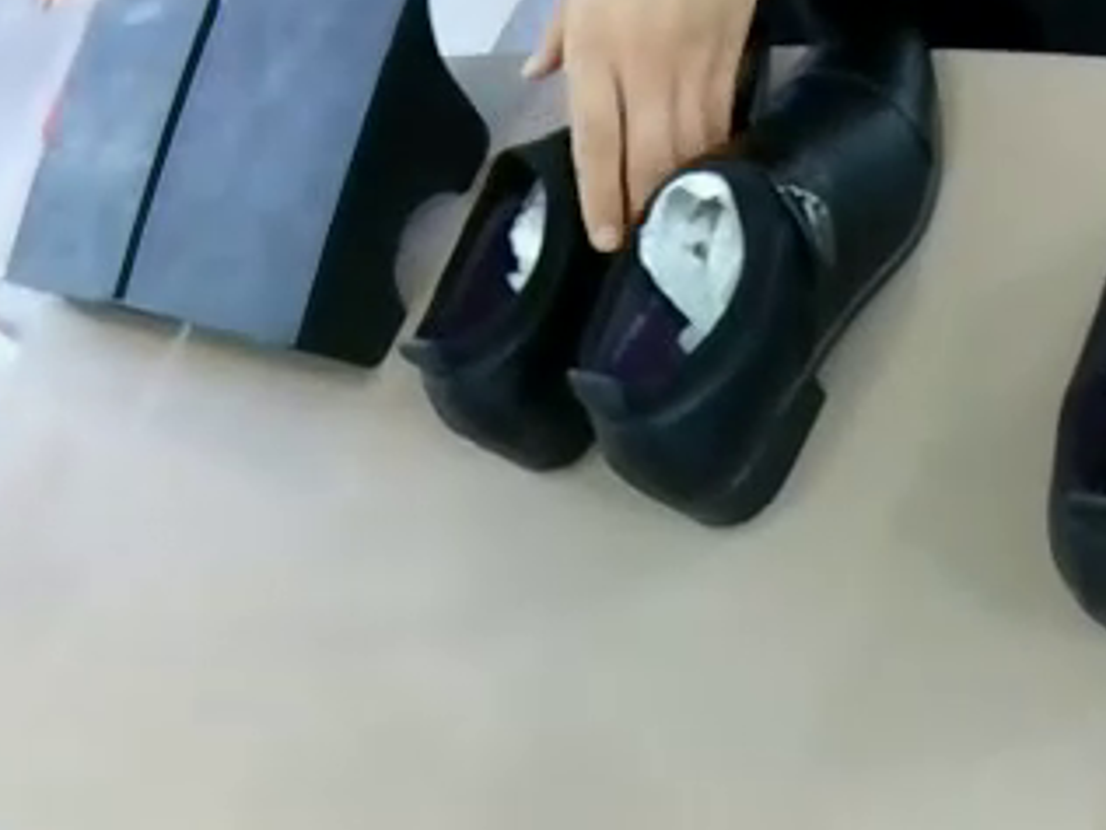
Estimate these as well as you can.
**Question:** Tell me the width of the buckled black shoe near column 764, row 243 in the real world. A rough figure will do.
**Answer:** 10 cm

